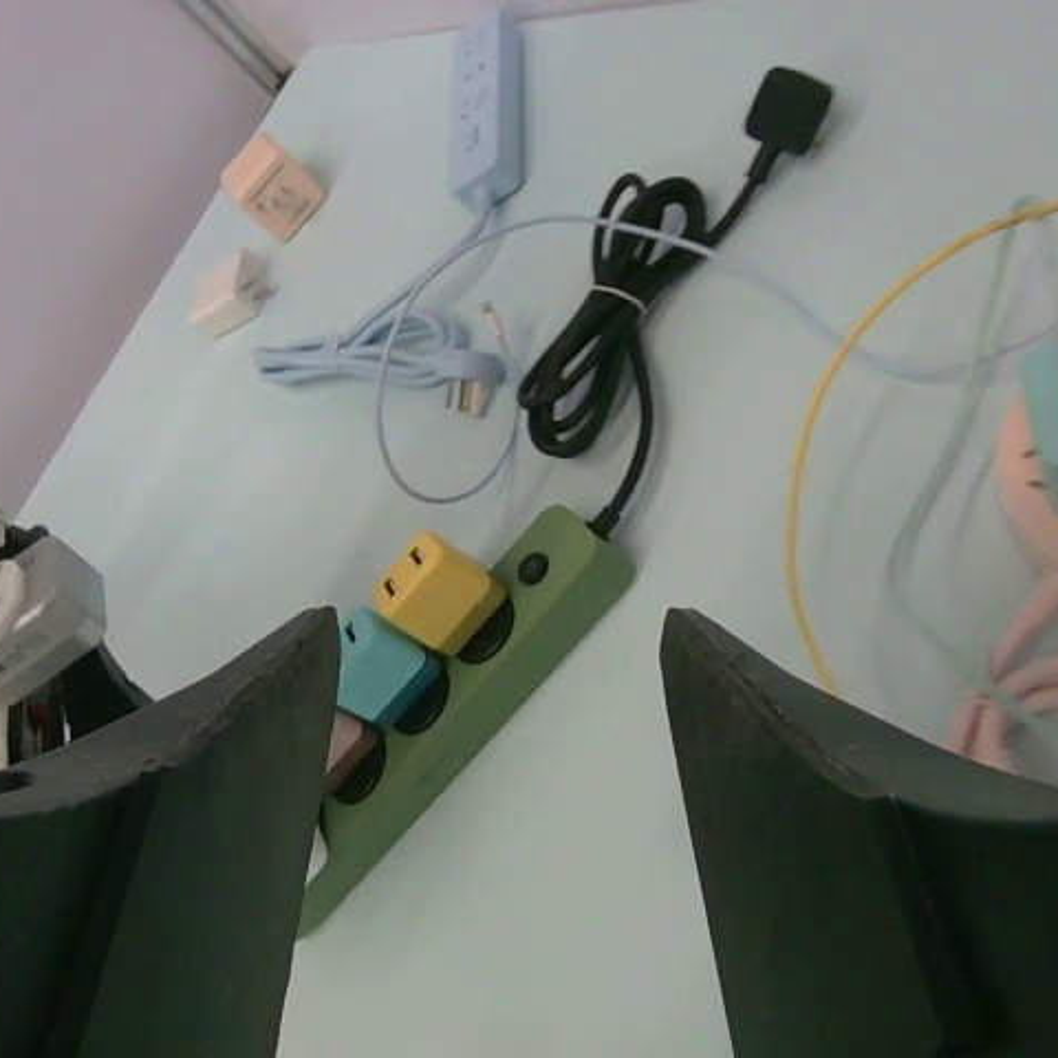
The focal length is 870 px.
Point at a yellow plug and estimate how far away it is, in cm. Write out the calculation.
Pixel: (437, 589)
Endpoints: (405, 632), (469, 556)
Size in pixels = sqrt((469 - 405)^2 + (632 - 556)^2) = 99 px
Real size: about 4.3 cm
Distance from the camera = focal length * real size / size in pixels = 870 * 4.3 / 99 = 37.8 cm
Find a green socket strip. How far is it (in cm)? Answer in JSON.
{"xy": [530, 662], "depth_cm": 39.6}
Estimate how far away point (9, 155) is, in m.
0.755
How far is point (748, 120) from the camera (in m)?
0.439
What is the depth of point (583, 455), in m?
0.457
